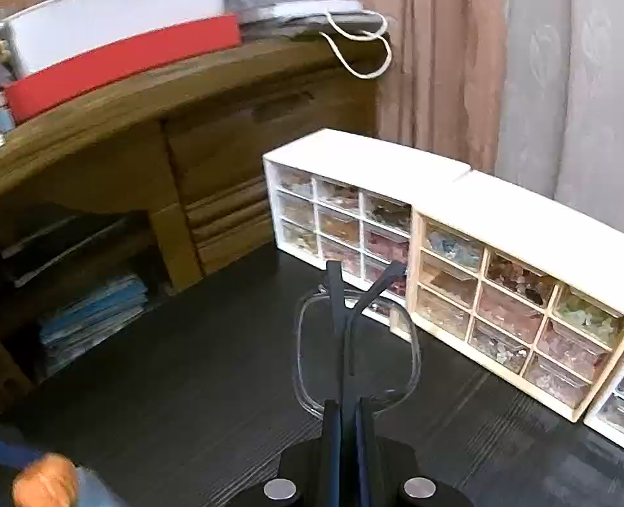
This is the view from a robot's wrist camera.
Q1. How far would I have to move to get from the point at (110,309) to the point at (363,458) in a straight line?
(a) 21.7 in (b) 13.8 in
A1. a

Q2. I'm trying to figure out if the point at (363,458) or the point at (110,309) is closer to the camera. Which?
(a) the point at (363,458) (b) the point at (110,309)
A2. a

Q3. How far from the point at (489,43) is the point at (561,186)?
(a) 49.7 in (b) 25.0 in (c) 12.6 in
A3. c

